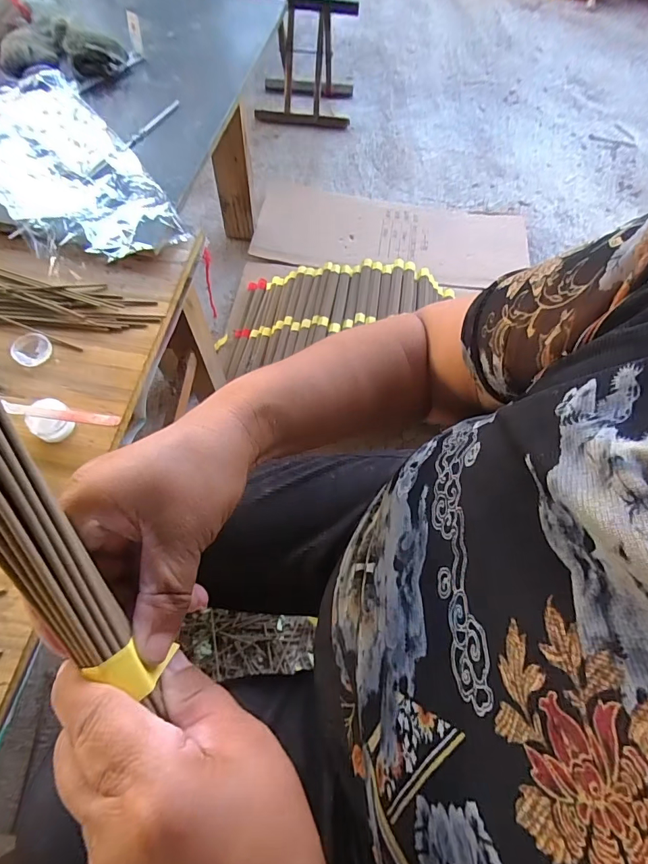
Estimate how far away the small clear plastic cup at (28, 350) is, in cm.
45.4
